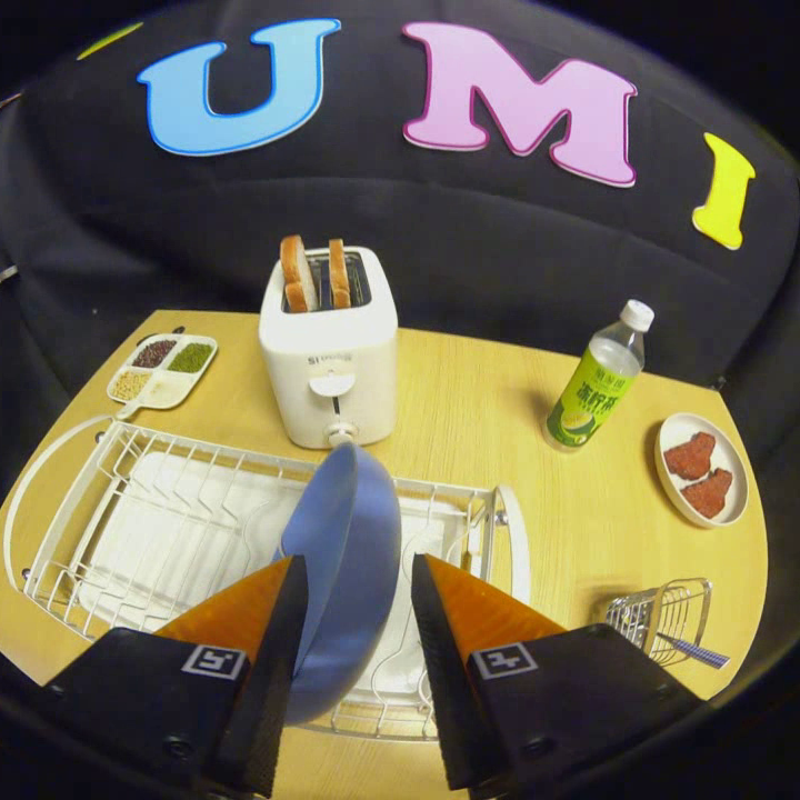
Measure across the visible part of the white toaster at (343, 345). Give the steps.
True size ≈ 10.6 cm
Opposite edges: (264, 353), (395, 341)
Size in the image = sqrt((395 - 264)^2 + (353 - 341)^2) = 132 px
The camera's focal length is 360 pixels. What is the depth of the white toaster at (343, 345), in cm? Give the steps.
Depth = focal length * true size / size in the image = 360 * 10.6 / 132 = 28.9 cm
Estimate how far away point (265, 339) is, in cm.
28.0
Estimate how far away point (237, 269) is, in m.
0.538
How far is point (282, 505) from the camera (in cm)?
33.1
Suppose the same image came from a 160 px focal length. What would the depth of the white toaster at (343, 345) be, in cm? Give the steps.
Depth = focal length * true size / size in the image = 160 * 10.6 / 132 = 12.8 cm
